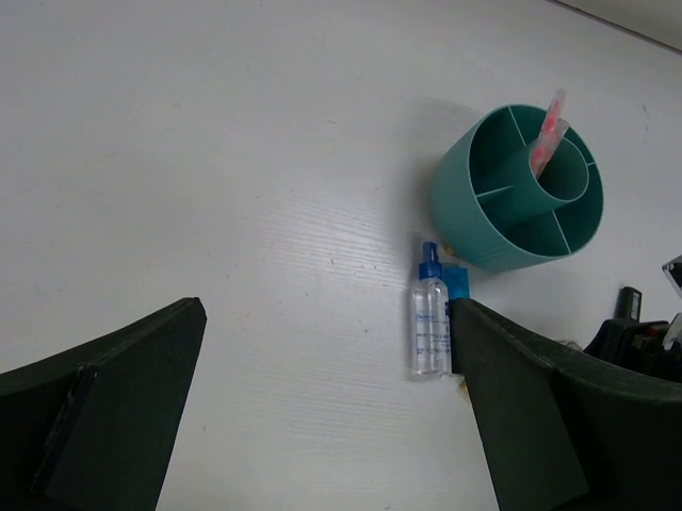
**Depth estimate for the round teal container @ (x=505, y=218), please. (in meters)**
0.398m from the camera.

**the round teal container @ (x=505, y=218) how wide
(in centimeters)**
Best guess: 16.1cm.

